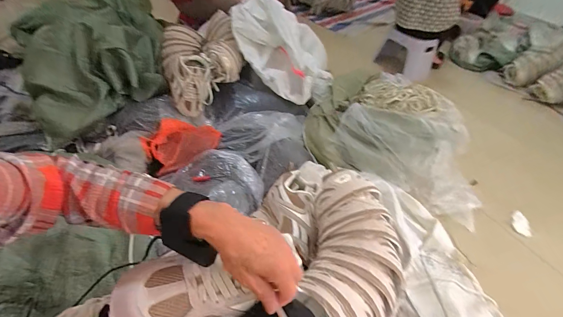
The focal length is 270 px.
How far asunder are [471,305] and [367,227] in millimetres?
513

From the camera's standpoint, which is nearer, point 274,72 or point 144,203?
point 144,203

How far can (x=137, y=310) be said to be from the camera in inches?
11.39

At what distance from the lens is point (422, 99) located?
1.161 m

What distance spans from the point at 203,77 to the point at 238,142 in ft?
0.874

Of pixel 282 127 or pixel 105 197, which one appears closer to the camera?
pixel 105 197

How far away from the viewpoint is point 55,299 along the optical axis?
0.617 m

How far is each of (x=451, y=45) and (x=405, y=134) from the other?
178.0cm

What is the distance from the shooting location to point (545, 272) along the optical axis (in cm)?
84.9

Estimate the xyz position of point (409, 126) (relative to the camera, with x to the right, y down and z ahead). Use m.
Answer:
(0.476, -0.120, 1.001)

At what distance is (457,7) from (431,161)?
3.928 feet

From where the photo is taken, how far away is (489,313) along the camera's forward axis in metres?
0.746

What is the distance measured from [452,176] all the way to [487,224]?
202mm

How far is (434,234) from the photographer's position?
85.4 centimetres

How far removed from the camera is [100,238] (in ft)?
2.129

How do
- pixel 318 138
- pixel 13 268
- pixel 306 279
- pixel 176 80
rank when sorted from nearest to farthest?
pixel 306 279 → pixel 13 268 → pixel 176 80 → pixel 318 138

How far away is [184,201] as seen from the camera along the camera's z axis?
0.299 metres

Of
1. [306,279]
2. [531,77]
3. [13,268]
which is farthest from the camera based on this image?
[531,77]

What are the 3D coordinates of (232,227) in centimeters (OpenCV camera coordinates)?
(-5.2, 7.3, 28.5)

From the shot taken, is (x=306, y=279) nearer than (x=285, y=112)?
Yes

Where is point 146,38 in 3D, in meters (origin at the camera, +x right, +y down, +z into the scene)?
(-0.609, -0.545, 1.220)

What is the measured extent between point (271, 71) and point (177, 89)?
0.372 m

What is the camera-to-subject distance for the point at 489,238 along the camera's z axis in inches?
37.26
